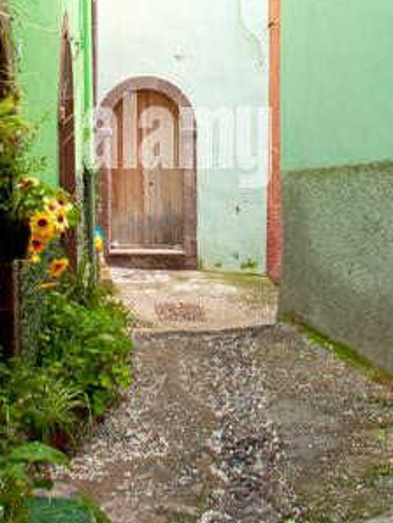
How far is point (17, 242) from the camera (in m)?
4.105
